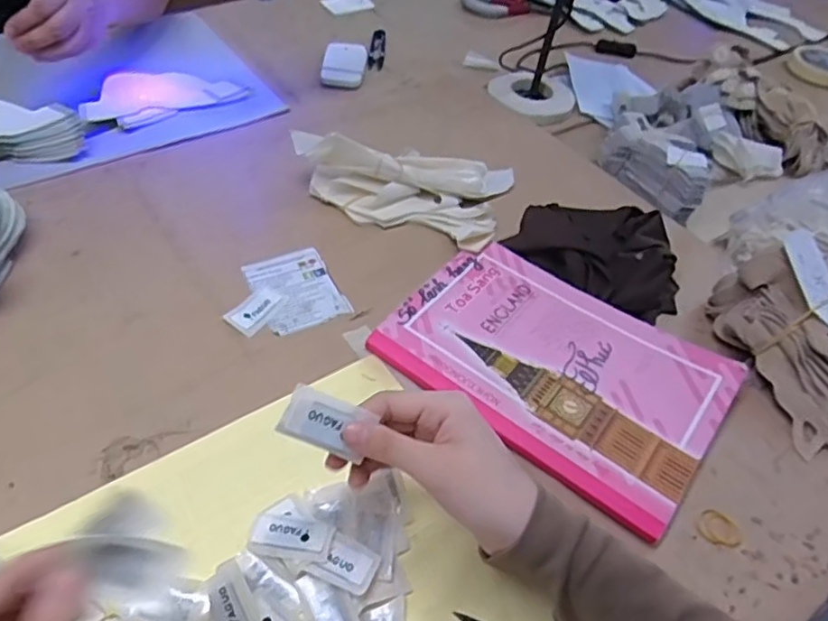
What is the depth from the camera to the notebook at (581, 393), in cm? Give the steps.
Edge pixels: (407, 297), (690, 485)
True span across the view ≈ 27.6 cm
Span in the image = √((690 − 407)² + (485 − 297)²) = 340 px
Focal length ≈ 620 px
Depth = focal length × true span / span in the image = 620 × 27.6 / 340 = 50.3 cm
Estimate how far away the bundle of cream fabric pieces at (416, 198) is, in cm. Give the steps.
Edge pixels: (290, 132), (513, 186)
True span across the view ≈ 23.6 cm
Span in the image = √((513 − 290)² + (186 − 132)²) = 229 px
Depth = focal length × true span / span in the image = 620 × 23.6 / 229 = 63.9 cm
